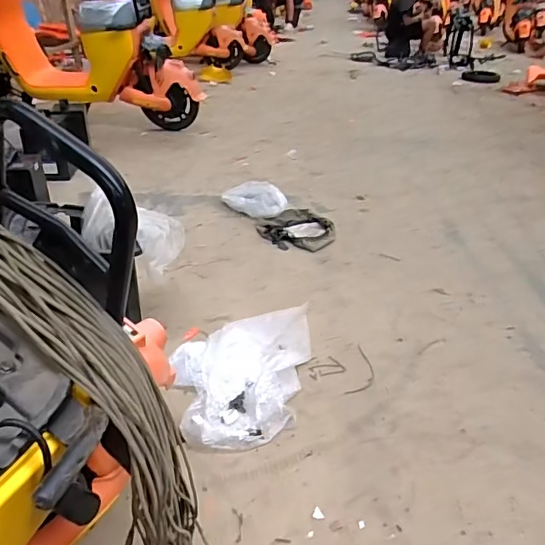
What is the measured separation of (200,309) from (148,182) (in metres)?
0.965

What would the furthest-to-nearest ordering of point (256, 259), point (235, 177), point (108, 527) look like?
point (235, 177) > point (256, 259) > point (108, 527)

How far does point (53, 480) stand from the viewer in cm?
37.6

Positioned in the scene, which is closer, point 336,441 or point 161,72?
point 336,441

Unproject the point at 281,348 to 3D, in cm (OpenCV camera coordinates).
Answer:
(2.4, 20.3, 131.3)

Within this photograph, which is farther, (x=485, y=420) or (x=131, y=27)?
(x=131, y=27)

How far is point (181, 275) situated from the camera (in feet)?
5.145

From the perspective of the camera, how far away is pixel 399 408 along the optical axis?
1148 mm

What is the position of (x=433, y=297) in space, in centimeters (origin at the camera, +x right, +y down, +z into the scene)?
(50.7, 7.9, 154.2)

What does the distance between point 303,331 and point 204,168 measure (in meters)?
1.289

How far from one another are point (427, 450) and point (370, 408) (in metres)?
0.157

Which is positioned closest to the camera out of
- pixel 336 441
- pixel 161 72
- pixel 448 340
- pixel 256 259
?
pixel 336 441

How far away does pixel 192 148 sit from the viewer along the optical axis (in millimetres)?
2574

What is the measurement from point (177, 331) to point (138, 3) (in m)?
1.992

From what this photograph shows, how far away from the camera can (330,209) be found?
6.581ft

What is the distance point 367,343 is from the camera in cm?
133.0

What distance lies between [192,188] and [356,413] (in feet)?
4.529

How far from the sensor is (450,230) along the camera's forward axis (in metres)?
2.050

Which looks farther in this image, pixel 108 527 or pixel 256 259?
pixel 256 259

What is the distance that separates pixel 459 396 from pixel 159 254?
79.9 cm

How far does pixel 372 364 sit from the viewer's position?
1.267m

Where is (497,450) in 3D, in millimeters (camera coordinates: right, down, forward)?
(482, 381, 1051)

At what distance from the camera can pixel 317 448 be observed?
1.040m
